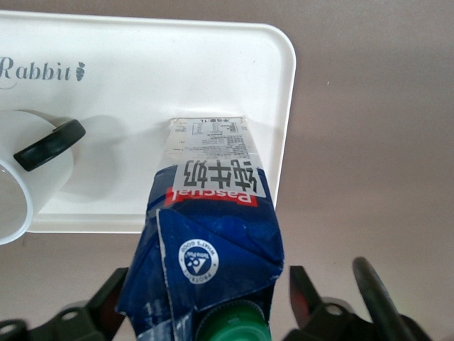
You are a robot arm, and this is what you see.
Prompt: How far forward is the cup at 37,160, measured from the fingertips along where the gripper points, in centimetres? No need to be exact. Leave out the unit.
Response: 5

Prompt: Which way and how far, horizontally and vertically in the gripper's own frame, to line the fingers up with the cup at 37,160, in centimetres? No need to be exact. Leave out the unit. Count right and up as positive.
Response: [-13, 6]

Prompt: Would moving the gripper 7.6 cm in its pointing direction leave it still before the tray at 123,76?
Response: Yes

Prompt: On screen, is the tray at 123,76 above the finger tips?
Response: Yes

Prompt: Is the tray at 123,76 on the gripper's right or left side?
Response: left

